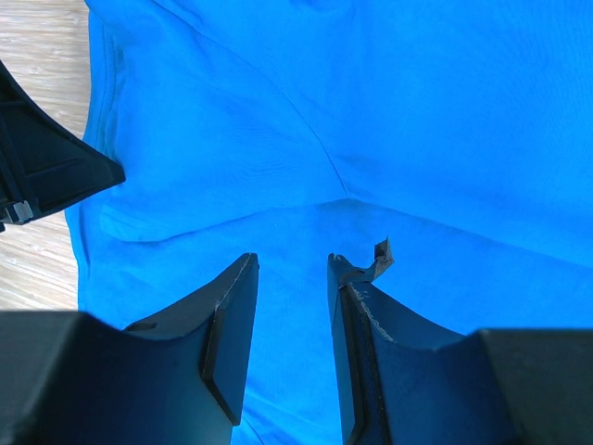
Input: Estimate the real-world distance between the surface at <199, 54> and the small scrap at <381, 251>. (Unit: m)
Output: 0.177 m
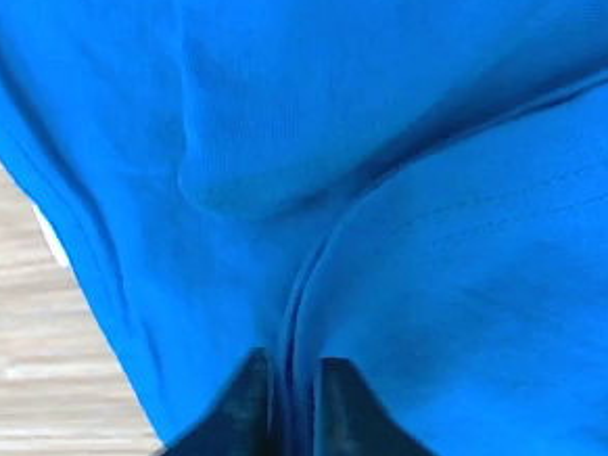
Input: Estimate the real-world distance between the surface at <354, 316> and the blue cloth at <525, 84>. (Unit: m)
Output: 0.051 m
